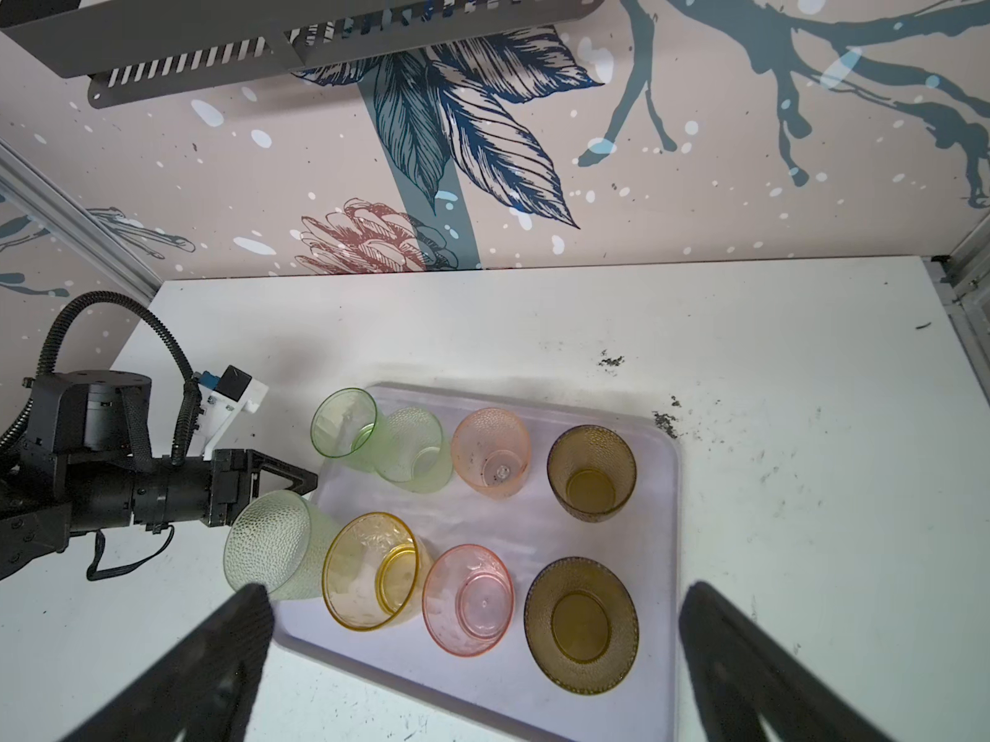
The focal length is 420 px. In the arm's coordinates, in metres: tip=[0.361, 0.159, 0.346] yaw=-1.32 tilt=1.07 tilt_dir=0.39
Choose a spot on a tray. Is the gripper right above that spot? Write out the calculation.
Tray: pixel (492, 689)
Going straight down, the gripper lands at: (561, 645)
Error right in the picture ~ -0.061 m
Error up in the picture ~ -0.030 m
Picture right, in the arm's axes = (cos(yaw), sin(yaw)) = (cos(-1.32), sin(-1.32)) = (0.248, -0.969)
Picture up, in the arm's axes = (-sin(yaw), cos(yaw)) = (0.969, 0.248)
Move = error right * picture right + error up * picture up = -0.061 * (0.248, -0.969) + (-0.030) * (0.969, 0.248) = (-0.044, 0.052) m
Goal = tip + move = (0.361, 0.159) + (-0.044, 0.052) = (0.317, 0.211) m
Length of the move = sqrt((-0.044)**2 + 0.052**2) = 0.068 m
Lined up (within 0.02 m)? 0.068 >= 0.02, so no
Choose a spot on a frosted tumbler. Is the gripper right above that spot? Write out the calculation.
Frosted tumbler: pixel (505, 459)
Going straight down, the gripper lands at: (561, 645)
Error right in the picture ~ -0.042 m
Error up in the picture ~ 0.160 m
Picture right, in the arm's axes = (cos(yaw), sin(yaw)) = (cos(-1.32), sin(-1.32)) = (0.248, -0.969)
Picture up, in the arm's axes = (-sin(yaw), cos(yaw)) = (0.969, 0.248)
Move = error right * picture right + error up * picture up = -0.042 * (0.248, -0.969) + 0.160 * (0.969, 0.248) = (0.145, 0.080) m
Goal = tip + move = (0.361, 0.159) + (0.145, 0.080) = (0.506, 0.239) m
Length of the move = sqrt(0.145**2 + 0.080**2) = 0.166 m
Lined up (within 0.02 m)? 0.166 >= 0.02, so no
